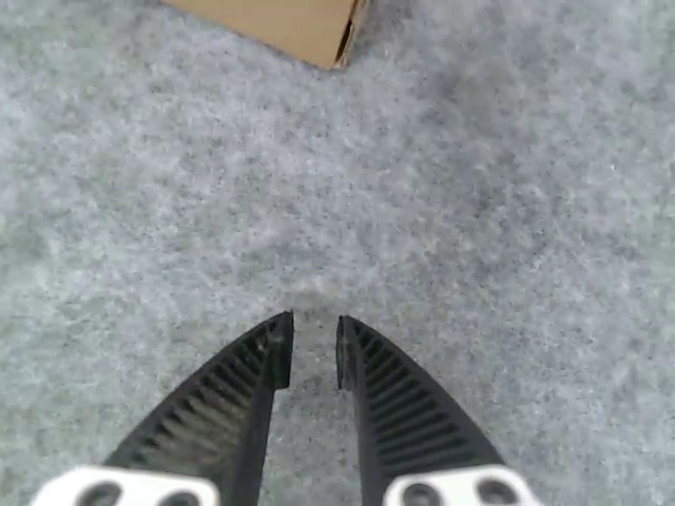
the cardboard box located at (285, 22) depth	5in
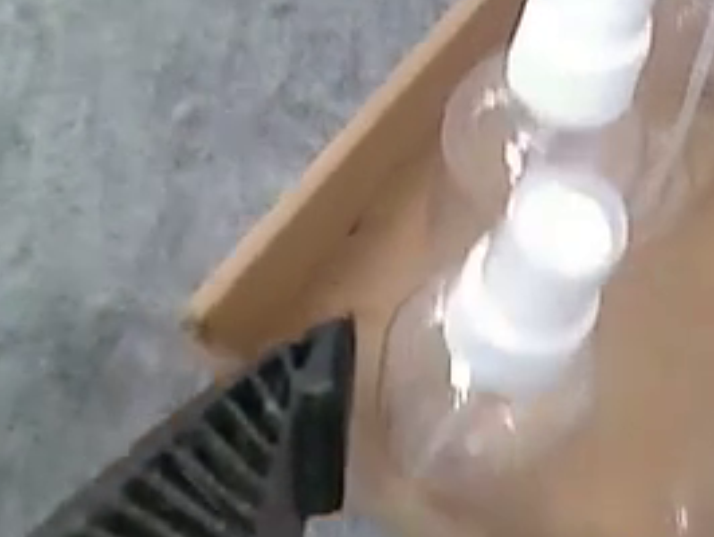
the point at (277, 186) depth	14in
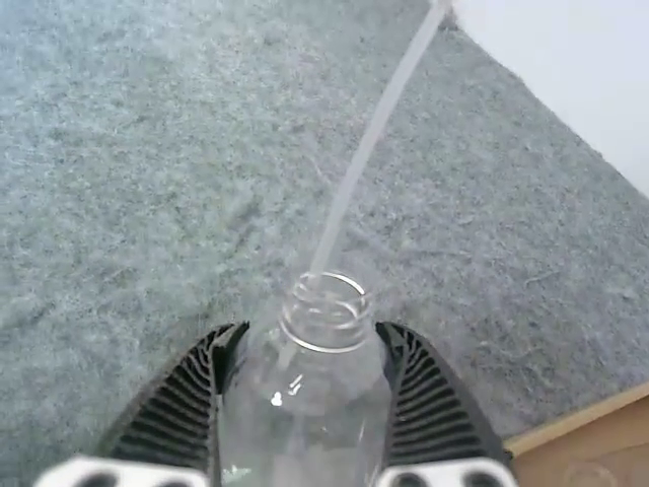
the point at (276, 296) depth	10in
